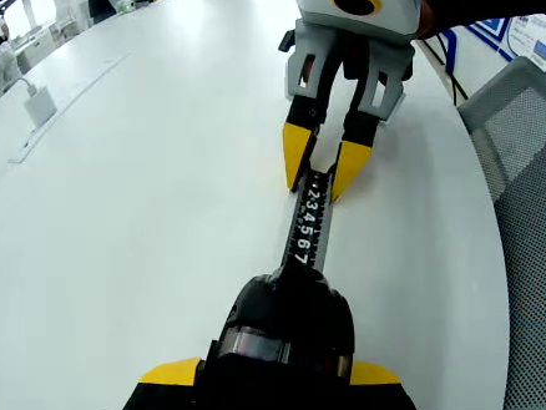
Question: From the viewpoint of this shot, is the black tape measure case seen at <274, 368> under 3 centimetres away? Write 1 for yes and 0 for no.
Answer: 0

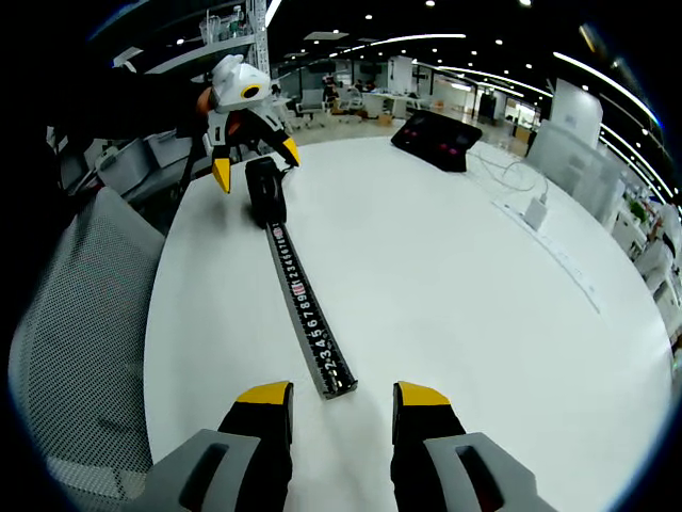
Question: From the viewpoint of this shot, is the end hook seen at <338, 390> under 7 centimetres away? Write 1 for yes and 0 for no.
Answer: 0

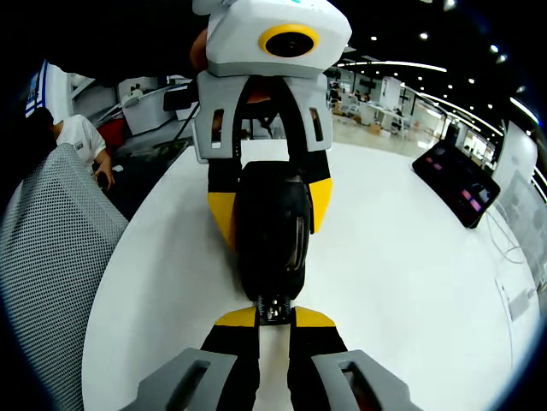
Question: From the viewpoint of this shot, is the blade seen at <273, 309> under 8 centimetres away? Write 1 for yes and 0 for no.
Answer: 0

